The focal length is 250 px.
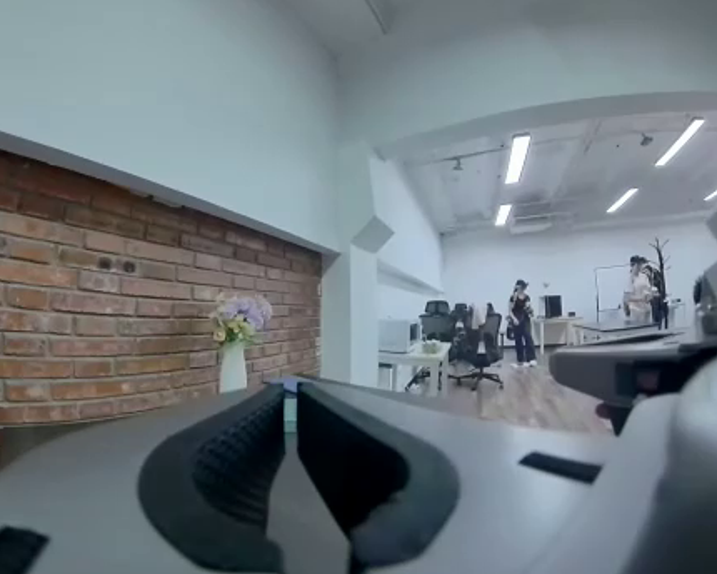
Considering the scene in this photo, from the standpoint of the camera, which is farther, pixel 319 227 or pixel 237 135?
pixel 319 227

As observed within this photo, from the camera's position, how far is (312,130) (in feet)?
4.053

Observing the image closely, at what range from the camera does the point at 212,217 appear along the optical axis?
0.798 metres

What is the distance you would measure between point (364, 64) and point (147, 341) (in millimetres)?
2212

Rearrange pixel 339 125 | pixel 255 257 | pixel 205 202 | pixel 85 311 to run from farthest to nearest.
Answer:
pixel 339 125 → pixel 255 257 → pixel 205 202 → pixel 85 311

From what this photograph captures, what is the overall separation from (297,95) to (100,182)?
1107 millimetres

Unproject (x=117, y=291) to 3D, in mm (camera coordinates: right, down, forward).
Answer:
(-647, 26, 489)

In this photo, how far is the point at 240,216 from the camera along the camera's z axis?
786 millimetres

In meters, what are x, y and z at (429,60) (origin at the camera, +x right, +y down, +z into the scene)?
(0.564, -1.459, 1.340)

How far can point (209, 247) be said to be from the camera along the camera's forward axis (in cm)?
78.6

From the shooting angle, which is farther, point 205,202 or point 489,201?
point 489,201

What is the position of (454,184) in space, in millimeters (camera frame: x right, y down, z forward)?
(1716, -1721, 4218)

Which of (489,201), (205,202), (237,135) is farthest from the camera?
(489,201)

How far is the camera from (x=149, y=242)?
577 mm

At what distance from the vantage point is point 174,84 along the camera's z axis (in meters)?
0.493

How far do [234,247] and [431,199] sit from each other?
4.558m

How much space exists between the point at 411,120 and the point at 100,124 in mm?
1573

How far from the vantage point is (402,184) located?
3.243 m

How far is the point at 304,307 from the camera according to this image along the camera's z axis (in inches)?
52.35

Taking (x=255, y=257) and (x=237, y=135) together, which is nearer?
(x=237, y=135)

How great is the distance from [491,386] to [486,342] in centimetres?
66.6

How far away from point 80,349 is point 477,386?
4060 millimetres

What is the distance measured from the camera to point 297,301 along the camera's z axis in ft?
4.197
